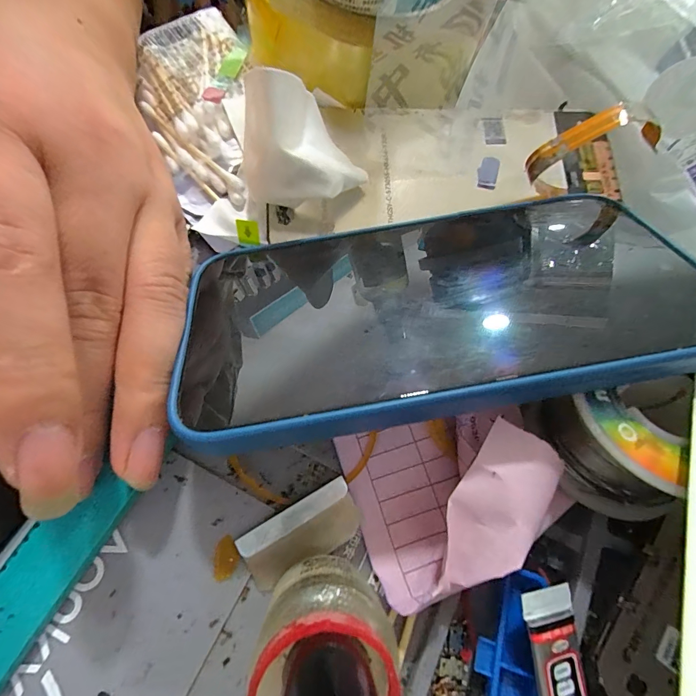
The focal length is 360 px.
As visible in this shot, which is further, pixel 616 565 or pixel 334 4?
pixel 334 4

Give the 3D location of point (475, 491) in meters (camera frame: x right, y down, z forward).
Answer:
(0.036, 0.041, 0.103)

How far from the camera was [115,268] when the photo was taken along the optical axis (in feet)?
0.326

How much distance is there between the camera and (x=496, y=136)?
16.7 cm

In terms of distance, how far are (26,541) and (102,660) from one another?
41 millimetres

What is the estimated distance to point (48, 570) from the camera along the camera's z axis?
0.344 feet

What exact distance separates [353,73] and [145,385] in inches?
5.96

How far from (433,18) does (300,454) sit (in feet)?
0.641

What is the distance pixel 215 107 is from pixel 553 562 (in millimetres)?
220

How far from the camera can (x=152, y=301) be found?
0.104 m

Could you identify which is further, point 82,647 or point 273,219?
point 273,219

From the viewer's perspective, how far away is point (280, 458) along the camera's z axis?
128mm

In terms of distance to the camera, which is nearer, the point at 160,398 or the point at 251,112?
the point at 160,398

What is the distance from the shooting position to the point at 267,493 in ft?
0.403

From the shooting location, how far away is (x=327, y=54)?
153 mm

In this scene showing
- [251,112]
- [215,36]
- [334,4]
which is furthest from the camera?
[215,36]

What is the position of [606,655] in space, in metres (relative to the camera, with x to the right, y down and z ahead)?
(0.075, 0.090, 0.105)

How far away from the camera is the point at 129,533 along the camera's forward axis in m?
0.114

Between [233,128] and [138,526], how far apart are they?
0.521ft

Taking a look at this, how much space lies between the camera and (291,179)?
0.430 feet

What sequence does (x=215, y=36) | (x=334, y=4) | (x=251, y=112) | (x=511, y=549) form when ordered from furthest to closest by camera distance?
(x=215, y=36) → (x=334, y=4) → (x=251, y=112) → (x=511, y=549)

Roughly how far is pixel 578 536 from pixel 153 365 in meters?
0.147

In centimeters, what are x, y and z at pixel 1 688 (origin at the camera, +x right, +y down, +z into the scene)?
(-9.5, 9.4, 9.9)
